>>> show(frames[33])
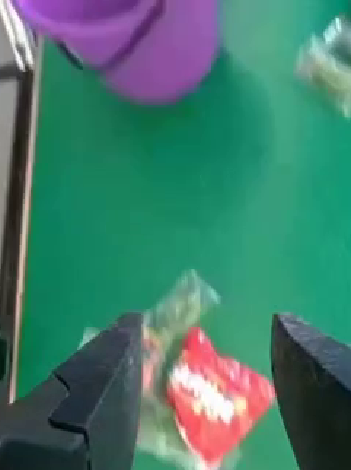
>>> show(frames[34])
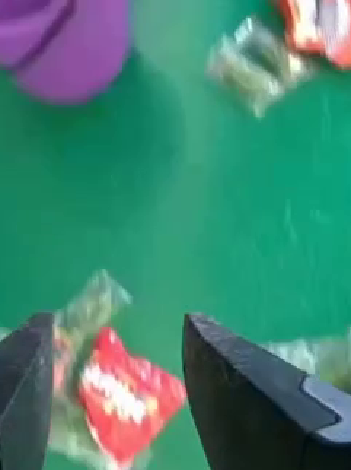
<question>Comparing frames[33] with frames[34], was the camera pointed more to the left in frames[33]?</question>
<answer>yes</answer>
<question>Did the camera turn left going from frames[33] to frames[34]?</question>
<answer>no</answer>
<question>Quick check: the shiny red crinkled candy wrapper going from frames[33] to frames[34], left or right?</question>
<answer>left</answer>
